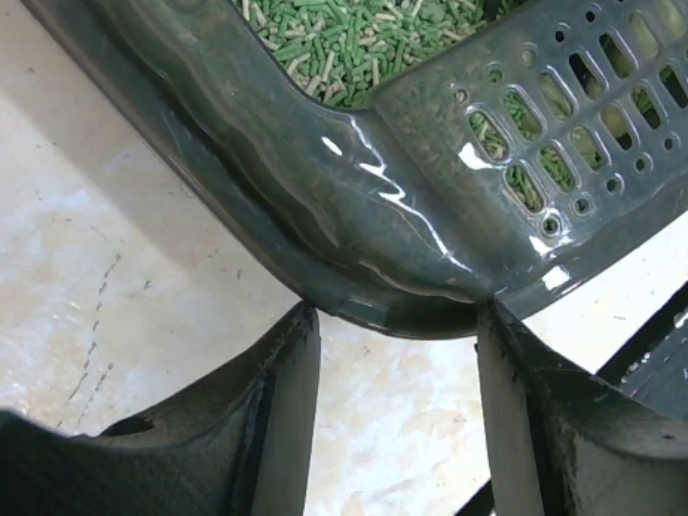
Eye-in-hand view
For this image, determine the depth of the spot at pixel (231, 314). Somewhere near 7.9 inches.
Measured from the camera, is the spot at pixel (636, 286) farther than the spot at pixel (476, 34)? Yes
How far away from the viewer does the spot at pixel (180, 142) sit? About 4.8 inches from the camera.
From this vantage point, how far off is the spot at pixel (339, 165)? About 4.6 inches.
